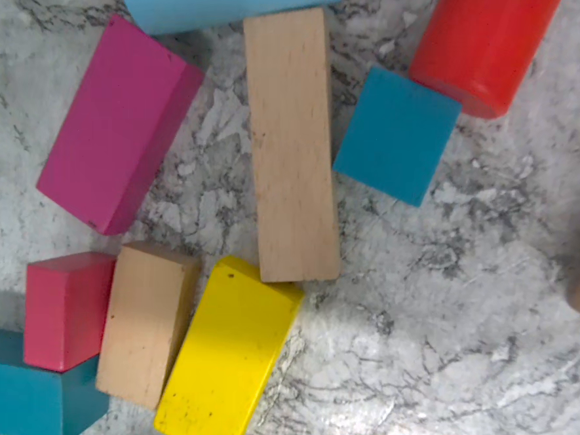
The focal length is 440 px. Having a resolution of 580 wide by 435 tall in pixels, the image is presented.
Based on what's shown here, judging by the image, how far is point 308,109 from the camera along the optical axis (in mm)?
131

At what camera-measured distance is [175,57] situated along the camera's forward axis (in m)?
0.137

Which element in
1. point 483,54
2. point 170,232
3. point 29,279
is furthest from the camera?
point 170,232

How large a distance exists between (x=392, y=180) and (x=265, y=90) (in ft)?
0.147

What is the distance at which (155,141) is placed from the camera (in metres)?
0.145

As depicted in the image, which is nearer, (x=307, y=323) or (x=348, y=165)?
(x=348, y=165)

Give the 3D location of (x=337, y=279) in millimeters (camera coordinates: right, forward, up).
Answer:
(16, 146, -20)

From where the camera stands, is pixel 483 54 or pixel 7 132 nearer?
pixel 483 54

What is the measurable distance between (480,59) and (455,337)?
0.080 metres

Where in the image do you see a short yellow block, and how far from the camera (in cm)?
[226, 359], 14.1 cm

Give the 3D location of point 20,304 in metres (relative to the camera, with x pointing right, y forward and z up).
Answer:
(-0.102, 0.172, -0.032)

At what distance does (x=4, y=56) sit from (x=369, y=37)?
5.06 inches

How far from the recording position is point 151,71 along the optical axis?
0.456 ft

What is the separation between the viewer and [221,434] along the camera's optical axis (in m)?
0.143

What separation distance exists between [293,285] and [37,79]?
0.113 m

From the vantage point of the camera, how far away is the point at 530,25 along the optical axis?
0.108 meters

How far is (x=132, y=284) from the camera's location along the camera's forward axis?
14.8 cm

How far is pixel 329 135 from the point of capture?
0.131 metres
